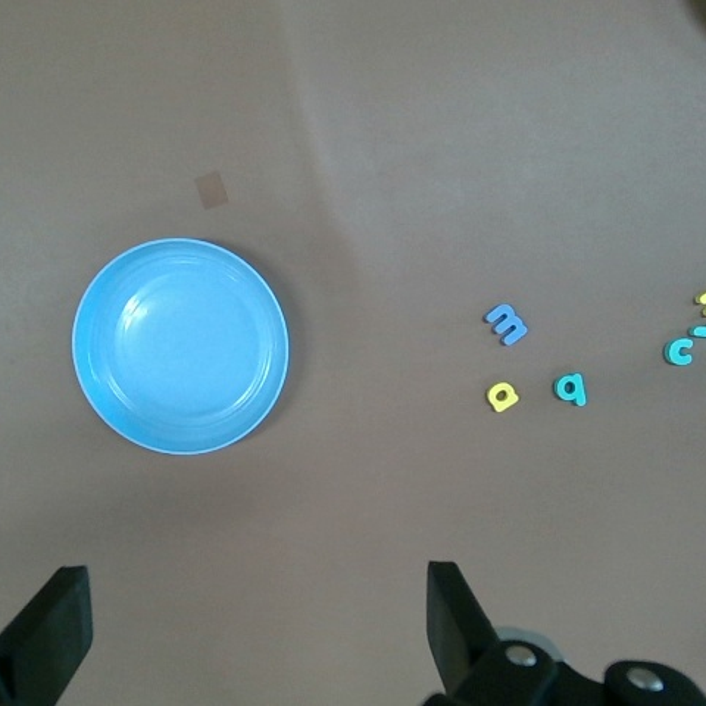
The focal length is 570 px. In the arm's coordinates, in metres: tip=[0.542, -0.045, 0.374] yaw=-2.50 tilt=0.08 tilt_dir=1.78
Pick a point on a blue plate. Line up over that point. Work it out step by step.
Blue plate: pixel (180, 344)
Where the gripper would land: (299, 362)
Error right in the picture ≈ -0.112 m
Error up in the picture ≈ 0.019 m
Picture right, in the arm's axes = (cos(yaw), sin(yaw)) = (cos(-2.50), sin(-2.50)) = (-0.801, -0.598)
Picture up, in the arm's axes = (-sin(yaw), cos(yaw)) = (0.598, -0.801)
Move = error right × picture right + error up × picture up = -0.112 × (-0.801, -0.598) + 0.019 × (0.598, -0.801) = (0.101, 0.052) m
Goal = tip + move = (0.542, -0.045) + (0.101, 0.052) = (0.643, 0.007) m
Length of the move = √(0.101² + 0.052²) = 0.114 m
Lined up before moving (within 0.02 m)? 0.114 ≥ 0.02, so no
